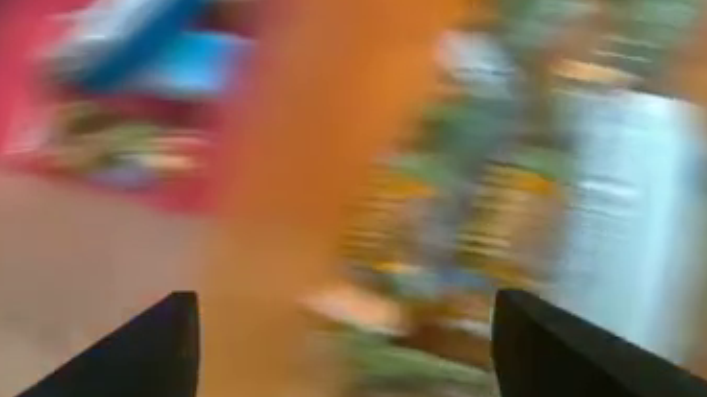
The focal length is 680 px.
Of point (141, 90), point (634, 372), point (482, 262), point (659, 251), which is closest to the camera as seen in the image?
point (634, 372)

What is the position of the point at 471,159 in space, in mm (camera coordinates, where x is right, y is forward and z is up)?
(34, 207, 12)

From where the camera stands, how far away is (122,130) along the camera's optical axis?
0.915 ft

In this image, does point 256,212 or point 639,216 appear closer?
point 639,216

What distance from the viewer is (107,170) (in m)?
0.283

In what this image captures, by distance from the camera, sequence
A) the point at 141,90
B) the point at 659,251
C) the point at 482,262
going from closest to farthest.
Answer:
the point at 659,251 → the point at 482,262 → the point at 141,90

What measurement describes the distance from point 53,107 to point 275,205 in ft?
0.516

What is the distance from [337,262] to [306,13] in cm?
8.0

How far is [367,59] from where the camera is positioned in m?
0.238

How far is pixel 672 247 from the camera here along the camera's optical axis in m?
0.172

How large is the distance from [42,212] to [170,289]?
0.098 m

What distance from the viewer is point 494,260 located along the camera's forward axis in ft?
0.634

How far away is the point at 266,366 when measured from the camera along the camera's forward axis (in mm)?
199

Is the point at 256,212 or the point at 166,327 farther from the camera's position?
the point at 256,212

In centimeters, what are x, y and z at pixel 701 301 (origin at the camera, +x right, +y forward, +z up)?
(8.5, 17.6, -2.6)

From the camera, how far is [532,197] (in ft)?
0.633

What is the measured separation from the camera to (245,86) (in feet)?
0.657

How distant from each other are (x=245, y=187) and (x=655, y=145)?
0.358ft

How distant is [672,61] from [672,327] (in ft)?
0.242

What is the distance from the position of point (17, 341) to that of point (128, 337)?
10.20 inches

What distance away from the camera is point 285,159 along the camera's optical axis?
8.10 inches

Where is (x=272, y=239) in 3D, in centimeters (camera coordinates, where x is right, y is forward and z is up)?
(-2.5, 20.4, -1.2)

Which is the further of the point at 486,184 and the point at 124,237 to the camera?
the point at 124,237
